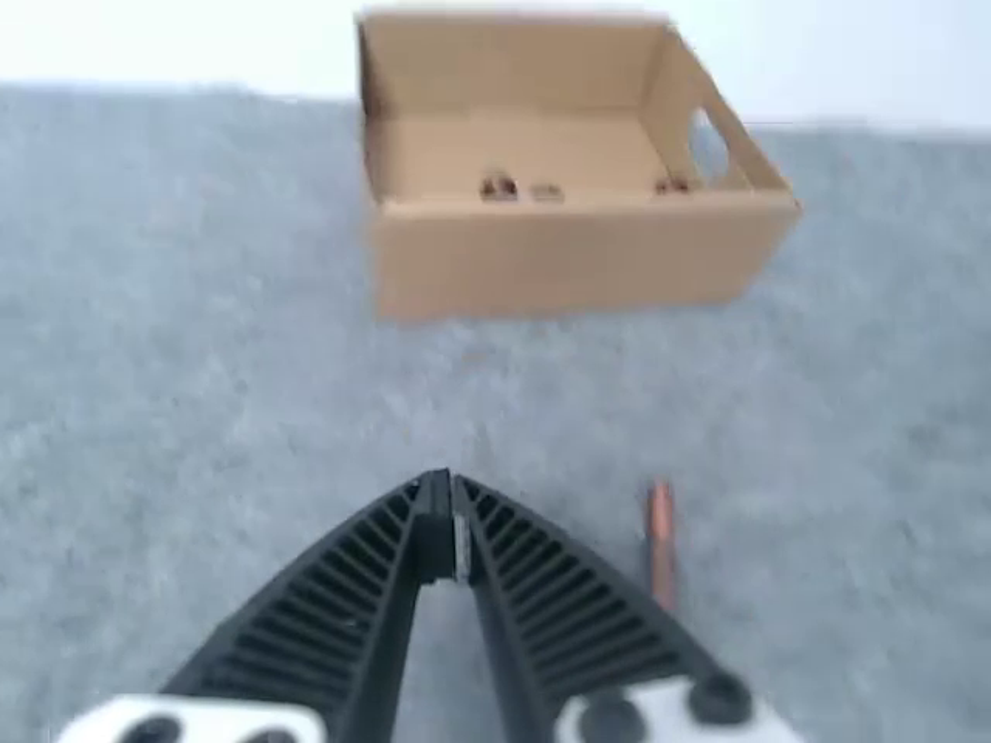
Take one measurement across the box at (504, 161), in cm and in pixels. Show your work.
Physical size ~ 21.2 cm
Edges: (365, 167), (761, 151)
Apparent size = sqrt((761 - 365)**2 + (167 - 151)**2) = 396 px
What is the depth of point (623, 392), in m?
0.318
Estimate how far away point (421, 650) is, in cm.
23.8
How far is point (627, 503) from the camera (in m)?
0.282
